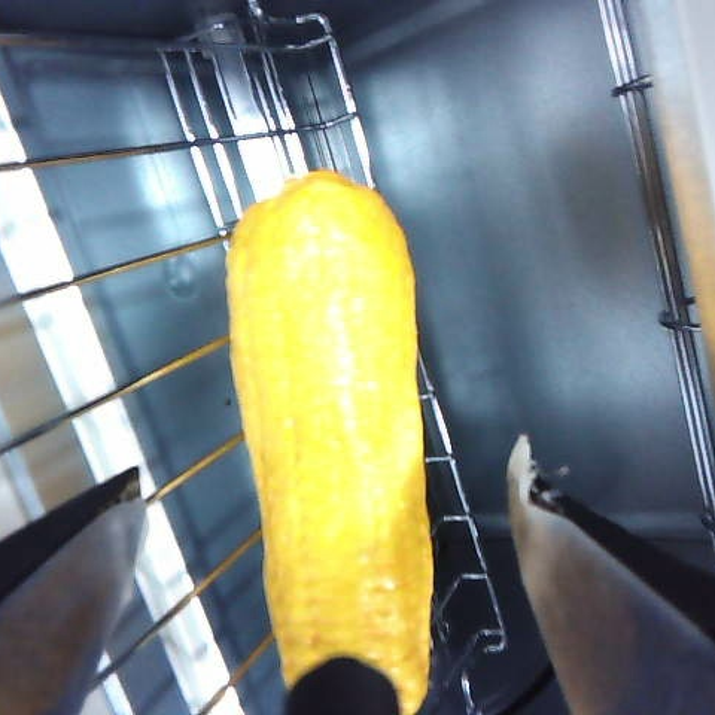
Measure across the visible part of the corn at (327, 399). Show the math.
Physical size ≈ 10.7 cm
Edge pixels: (313, 173), (344, 656)
Apparent size = √((344 - 313)² + (656 - 173)²) = 484 px
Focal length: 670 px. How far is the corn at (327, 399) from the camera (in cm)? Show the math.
Depth = focal length · physical size / apparent size = 670 · 10.7 / 484 = 14.8 cm
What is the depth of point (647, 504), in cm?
30.5
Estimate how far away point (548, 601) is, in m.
0.114
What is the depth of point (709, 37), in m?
0.099
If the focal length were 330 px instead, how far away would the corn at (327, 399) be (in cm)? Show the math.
Depth = focal length · physical size / apparent size = 330 · 10.7 / 484 = 7.3 cm
